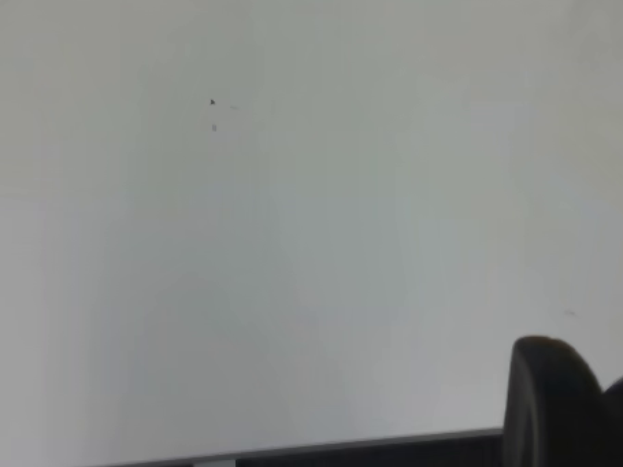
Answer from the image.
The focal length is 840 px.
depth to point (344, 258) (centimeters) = 51.6
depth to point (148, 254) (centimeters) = 51.8
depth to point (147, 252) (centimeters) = 51.9
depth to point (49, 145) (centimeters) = 55.1
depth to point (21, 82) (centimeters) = 57.2
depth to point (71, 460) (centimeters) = 46.8
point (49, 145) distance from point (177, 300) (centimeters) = 14.2
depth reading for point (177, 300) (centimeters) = 50.5
